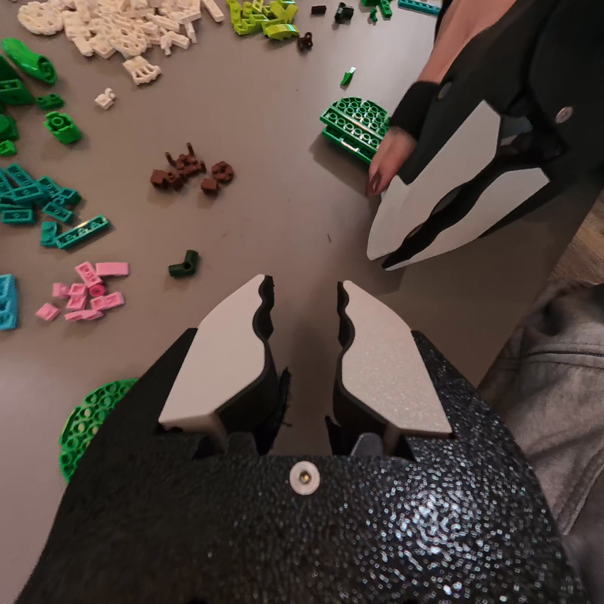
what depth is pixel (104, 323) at 16 cm.
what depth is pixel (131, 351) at 16 cm.
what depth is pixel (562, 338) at 20 cm.
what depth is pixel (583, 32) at 9 cm.
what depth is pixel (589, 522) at 16 cm.
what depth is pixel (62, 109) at 18 cm.
